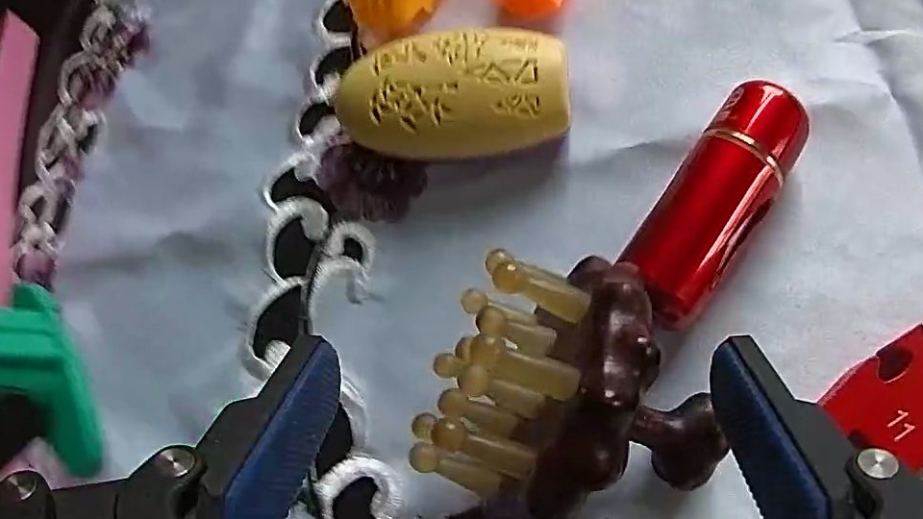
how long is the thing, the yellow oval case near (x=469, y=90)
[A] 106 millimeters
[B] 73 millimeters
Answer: [B] 73 millimeters
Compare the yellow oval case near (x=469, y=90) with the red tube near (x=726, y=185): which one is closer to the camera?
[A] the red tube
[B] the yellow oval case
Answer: [A] the red tube
